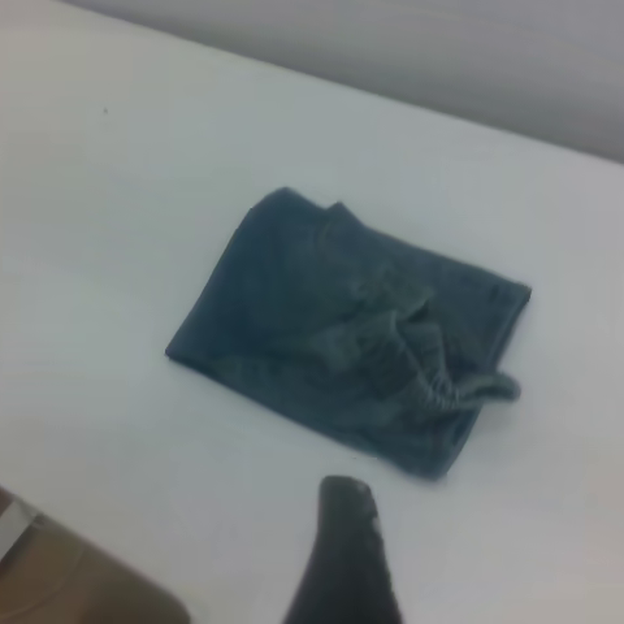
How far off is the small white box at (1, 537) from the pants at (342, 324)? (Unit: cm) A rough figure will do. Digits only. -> 121
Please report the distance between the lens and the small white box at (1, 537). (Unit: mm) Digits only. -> 1625
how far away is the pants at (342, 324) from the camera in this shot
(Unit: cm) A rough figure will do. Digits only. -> 66
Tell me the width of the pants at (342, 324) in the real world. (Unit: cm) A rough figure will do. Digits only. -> 29
